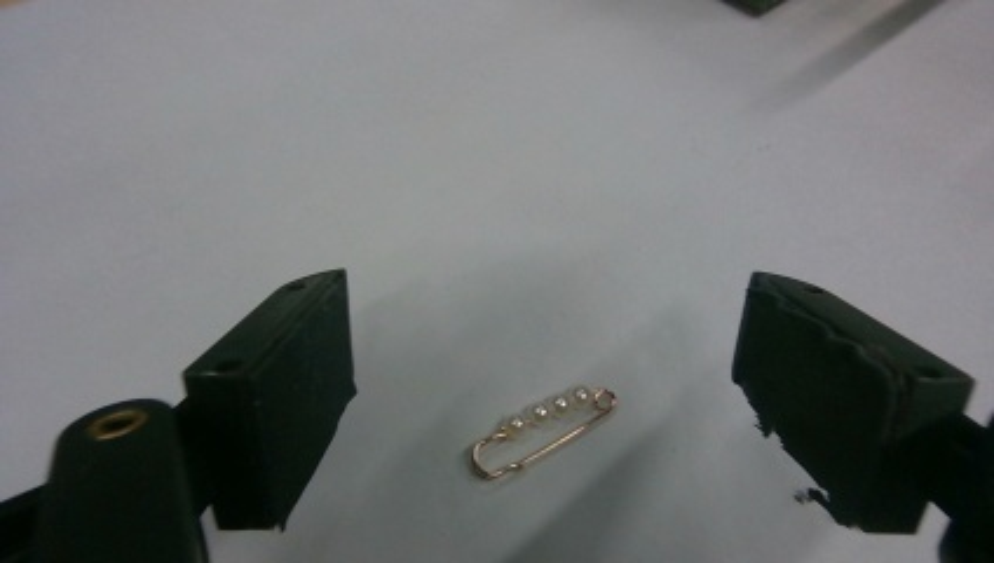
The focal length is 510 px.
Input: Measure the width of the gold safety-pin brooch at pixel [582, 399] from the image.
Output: 1.1 centimeters
